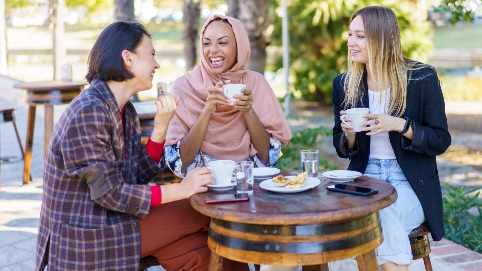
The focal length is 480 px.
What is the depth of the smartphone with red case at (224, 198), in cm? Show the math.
Opposite edges: (205, 199), (248, 196)
Real span ≈ 18.1 cm
Span in the image = sqrt((248 - 205)^2 + (199 - 196)^2) = 43 px
Distance from the camera = focal length * real span / span in the image = 480 * 18.1 / 43 = 202.0 cm
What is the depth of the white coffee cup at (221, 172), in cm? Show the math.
Opposite edges: (207, 166), (235, 166)
Real span ≈ 12.1 cm
Span in the image = 235 - 207 = 28 px
Distance from the camera = focal length * real span / span in the image = 480 * 12.1 / 28 = 207.4 cm
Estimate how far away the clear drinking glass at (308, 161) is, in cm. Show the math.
Opposite edges: (309, 149), (309, 176)
Real span ≈ 13.0 cm
Span in the image = 176 - 149 = 27 px
Distance from the camera = focal length * real span / span in the image = 480 * 13.0 / 27 = 231.1 cm
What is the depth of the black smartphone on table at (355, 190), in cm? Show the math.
Opposite edges: (327, 186), (375, 193)
Real span ≈ 20.5 cm
Span in the image = sqrt((375 - 327)^2 + (193 - 186)^2) = 49 px
Distance from the camera = focal length * real span / span in the image = 480 * 20.5 / 49 = 200.8 cm
